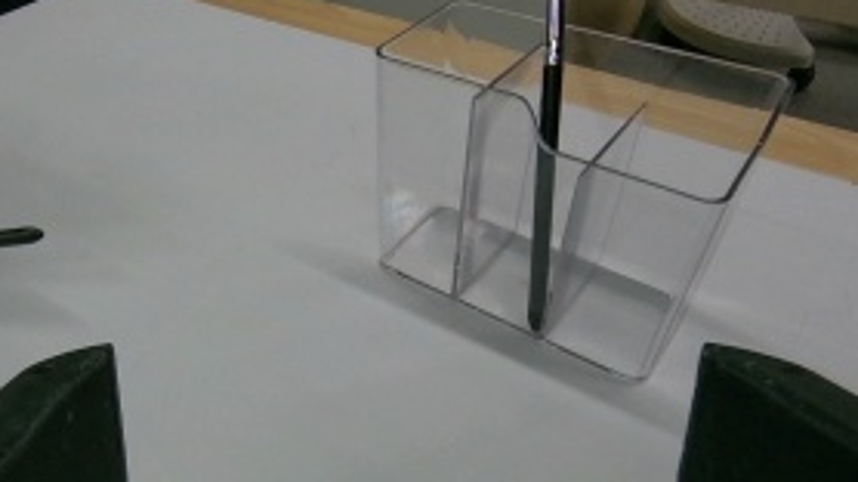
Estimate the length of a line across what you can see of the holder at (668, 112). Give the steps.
Physical size: about 12.4 cm
Edge pixels: (381, 79), (718, 234)
Size in pixels = sqrt((718 - 381)^2 + (234 - 79)^2) = 371 px
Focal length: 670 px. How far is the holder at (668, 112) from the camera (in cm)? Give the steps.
Distance from the camera = focal length * physical size / size in pixels = 670 * 12.4 / 371 = 22.4 cm
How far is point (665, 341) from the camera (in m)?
0.244
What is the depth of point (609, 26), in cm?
162.7
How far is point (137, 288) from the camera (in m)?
0.307
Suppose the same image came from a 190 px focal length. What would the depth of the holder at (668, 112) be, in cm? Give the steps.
Distance from the camera = focal length * physical size / size in pixels = 190 * 12.4 / 371 = 6.4 cm
